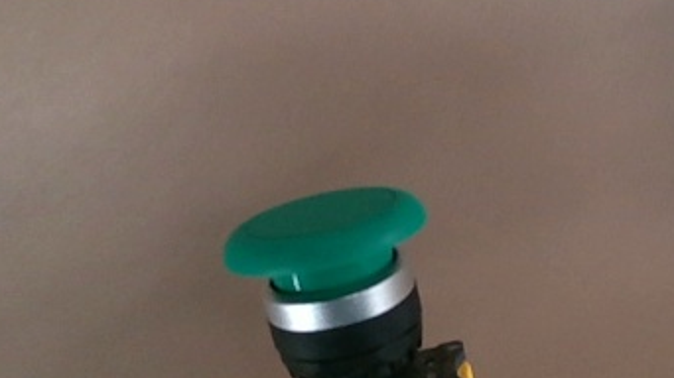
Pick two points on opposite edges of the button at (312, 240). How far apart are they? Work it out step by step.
True span ≈ 3.6 cm
Edge pixels: (225, 244), (410, 236)
Span in the image = sqrt((410 - 225)^2 + (244 - 236)^2) = 185 px
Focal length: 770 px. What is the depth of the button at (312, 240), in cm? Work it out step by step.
Depth = focal length * true span / span in the image = 770 * 3.6 / 185 = 15.0 cm
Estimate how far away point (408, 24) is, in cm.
29.7
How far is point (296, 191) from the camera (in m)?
0.321
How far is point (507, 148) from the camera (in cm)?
31.2
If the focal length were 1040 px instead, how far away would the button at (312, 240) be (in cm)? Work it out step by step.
Depth = focal length * true span / span in the image = 1040 * 3.6 / 185 = 20.2 cm
